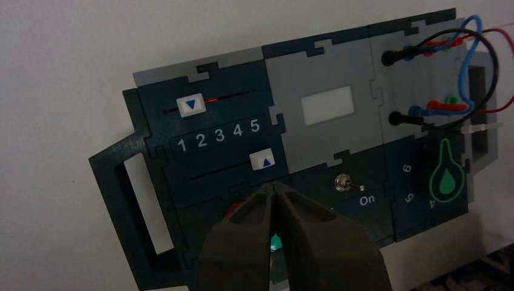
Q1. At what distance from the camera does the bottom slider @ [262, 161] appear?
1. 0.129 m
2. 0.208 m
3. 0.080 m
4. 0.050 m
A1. 2

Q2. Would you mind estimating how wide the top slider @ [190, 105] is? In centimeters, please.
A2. 1.8 cm

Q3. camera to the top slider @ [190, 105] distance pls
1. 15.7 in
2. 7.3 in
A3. 2

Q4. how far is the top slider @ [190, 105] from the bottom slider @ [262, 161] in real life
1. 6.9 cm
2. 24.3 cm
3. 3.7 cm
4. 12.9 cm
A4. 1

